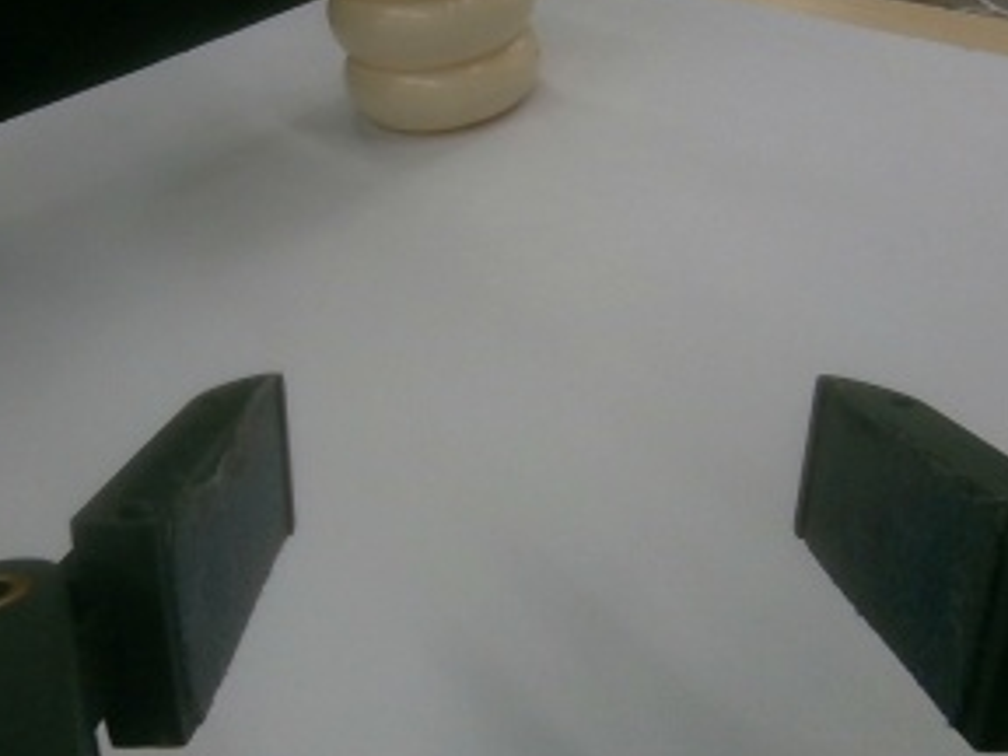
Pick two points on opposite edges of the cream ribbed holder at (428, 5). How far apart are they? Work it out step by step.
Physical size ≈ 9.5 cm
Edges: (337, 40), (533, 40)
Size in pixels = 533 - 337 = 196 px
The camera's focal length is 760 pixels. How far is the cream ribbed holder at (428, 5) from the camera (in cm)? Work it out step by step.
Distance = focal length * physical size / size in pixels = 760 * 9.5 / 196 = 36.8 cm
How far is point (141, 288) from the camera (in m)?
0.318
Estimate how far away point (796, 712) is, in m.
0.168
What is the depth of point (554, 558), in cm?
20.4
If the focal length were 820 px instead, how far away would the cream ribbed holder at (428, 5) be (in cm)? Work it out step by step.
Distance = focal length * physical size / size in pixels = 820 * 9.5 / 196 = 39.7 cm
